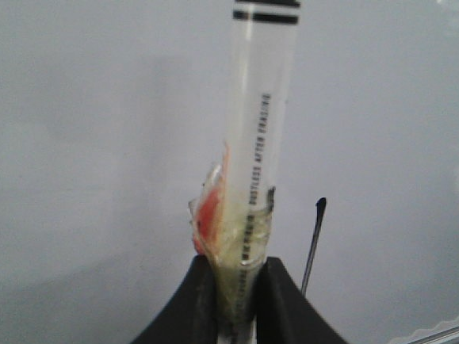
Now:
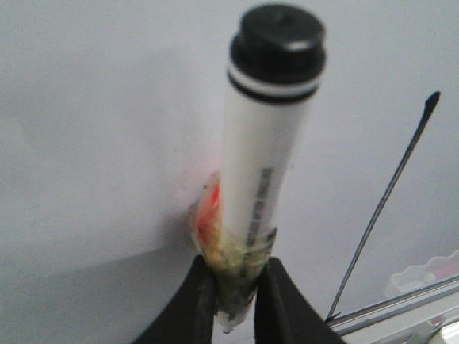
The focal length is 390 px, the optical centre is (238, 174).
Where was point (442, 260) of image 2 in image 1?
[384, 324]
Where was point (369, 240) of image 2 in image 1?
hidden
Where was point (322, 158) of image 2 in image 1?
hidden
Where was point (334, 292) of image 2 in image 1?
out of view
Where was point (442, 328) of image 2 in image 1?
out of view
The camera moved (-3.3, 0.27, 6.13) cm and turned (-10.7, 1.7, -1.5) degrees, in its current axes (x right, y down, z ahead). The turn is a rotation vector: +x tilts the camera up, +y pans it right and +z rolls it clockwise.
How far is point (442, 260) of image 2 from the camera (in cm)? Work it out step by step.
In image 1: (384, 324)
Lens distortion: small
Without the rotation = (384, 324) rotated by (10.7, -1.7, 1.5) degrees = (361, 247)
Disparity in x = 361 - 442 = -81 px
Pixels from centre = 361 - 238 = 123 px
Depth = (focal length · move right - pixels from centre · move ahead) / disparity = (390 · (-3.3) - 123 · 6.13) / (-81) = (-1287 - 753.99) / (-81) = -2040.99 / (-81) = 25.2 cm
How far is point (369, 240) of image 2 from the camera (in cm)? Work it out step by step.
In image 1: hidden, so can't triangulate
Estimated depth ≈ 19.1 cm
